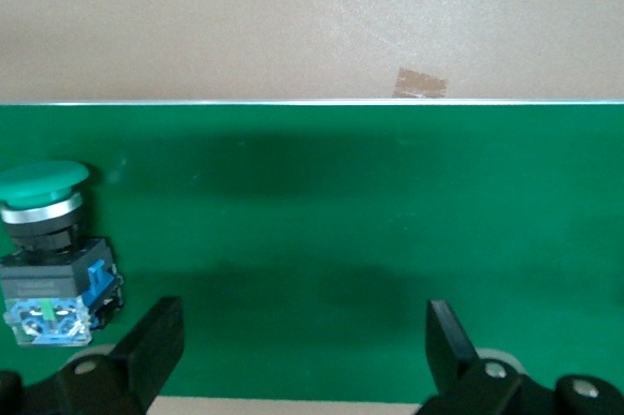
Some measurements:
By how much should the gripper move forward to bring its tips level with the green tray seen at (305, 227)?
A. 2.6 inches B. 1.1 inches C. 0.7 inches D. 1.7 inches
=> B. 1.1 inches
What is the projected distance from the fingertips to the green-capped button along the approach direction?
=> 0.5 inches
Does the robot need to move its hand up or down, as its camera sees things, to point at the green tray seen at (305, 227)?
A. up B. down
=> A. up
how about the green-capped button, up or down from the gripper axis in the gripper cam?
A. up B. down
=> A. up
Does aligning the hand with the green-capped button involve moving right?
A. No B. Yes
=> A. No
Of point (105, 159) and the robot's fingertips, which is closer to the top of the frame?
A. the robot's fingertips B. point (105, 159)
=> B. point (105, 159)
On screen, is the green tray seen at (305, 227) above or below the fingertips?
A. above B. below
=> A. above
